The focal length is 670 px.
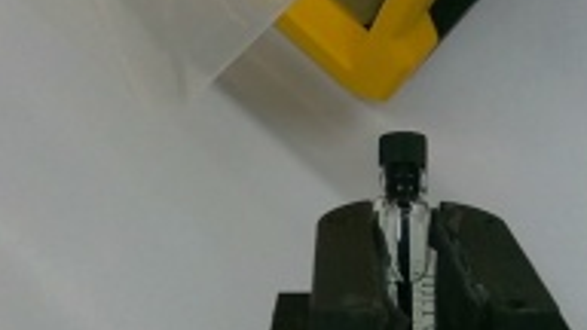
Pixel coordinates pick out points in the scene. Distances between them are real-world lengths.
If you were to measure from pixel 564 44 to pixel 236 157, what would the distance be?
0.14m

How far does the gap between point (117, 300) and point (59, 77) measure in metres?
0.08

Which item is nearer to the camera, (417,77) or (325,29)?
(325,29)

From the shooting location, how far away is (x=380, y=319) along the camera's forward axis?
73 millimetres

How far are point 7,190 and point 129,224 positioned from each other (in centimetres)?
4.1

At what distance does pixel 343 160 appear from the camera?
24.7 centimetres

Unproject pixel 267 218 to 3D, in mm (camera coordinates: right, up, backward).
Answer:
(-9, -19, -238)

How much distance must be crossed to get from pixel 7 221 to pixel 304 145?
10.4 cm

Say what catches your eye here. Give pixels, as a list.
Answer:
- small clear glass vial (405, 252)

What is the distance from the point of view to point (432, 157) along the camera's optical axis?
0.825 feet

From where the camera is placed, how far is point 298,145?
0.25 metres

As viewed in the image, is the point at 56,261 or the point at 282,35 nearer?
the point at 56,261

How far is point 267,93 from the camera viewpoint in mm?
250

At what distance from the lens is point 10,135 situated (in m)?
0.23

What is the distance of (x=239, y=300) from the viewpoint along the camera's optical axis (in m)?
0.23

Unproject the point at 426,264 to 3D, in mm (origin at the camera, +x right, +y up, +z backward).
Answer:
(18, -14, -89)

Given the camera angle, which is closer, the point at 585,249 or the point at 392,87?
the point at 392,87

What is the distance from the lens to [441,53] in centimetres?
26.3
